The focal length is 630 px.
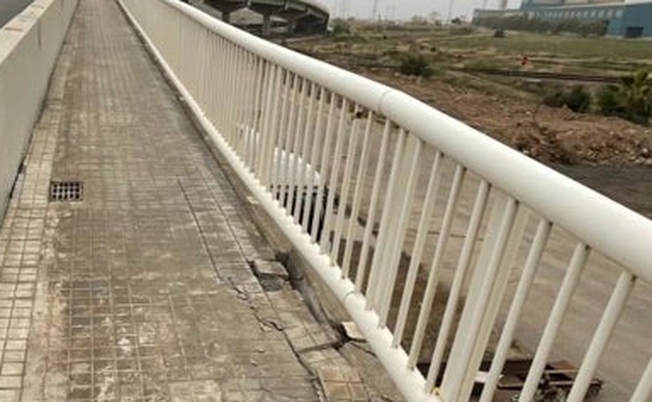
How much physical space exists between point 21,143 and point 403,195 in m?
4.51

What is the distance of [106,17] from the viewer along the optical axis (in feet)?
70.5

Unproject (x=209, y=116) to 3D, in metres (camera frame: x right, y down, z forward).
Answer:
(-1.31, -0.95, 7.09)

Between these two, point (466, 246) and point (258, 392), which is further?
point (258, 392)

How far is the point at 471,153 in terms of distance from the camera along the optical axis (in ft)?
7.57

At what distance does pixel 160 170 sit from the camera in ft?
20.6

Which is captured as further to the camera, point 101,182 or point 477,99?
point 477,99

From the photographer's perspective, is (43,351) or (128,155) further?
(128,155)

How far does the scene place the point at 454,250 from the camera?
1549cm

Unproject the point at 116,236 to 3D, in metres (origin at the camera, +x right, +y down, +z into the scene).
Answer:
(-1.58, 0.27, 4.61)

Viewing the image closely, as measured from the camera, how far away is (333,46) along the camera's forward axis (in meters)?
78.0

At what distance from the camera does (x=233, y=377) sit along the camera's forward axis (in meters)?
3.14

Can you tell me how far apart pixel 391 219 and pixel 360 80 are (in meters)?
0.78

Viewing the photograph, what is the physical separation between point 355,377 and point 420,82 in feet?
161

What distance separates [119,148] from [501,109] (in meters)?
37.5

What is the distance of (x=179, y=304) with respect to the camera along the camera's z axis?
3.75 m

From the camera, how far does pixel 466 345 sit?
2.32 m

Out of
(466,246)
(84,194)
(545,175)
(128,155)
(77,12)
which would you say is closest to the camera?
(545,175)

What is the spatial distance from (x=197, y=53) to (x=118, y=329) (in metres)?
5.15

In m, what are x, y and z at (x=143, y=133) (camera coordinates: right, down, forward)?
(-2.25, -0.84, 7.65)

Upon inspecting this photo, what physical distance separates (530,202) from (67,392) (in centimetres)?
220

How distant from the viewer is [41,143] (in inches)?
266

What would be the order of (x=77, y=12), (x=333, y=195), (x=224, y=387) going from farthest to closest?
(x=77, y=12) → (x=333, y=195) → (x=224, y=387)
